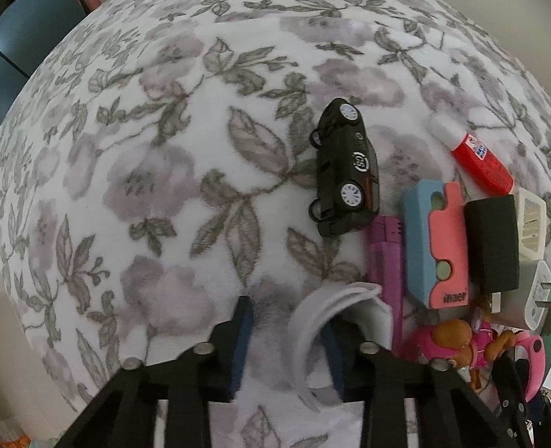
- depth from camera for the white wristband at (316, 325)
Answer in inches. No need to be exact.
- 3 in.
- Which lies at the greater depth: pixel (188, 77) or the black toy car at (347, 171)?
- Pixel (188, 77).
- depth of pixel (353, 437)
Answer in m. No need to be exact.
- 0.10 m.
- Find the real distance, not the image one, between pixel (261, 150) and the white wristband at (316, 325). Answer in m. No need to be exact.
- 0.10 m.
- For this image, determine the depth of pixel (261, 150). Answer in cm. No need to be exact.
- 14 cm.
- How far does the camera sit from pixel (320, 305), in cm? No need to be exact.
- 9 cm.
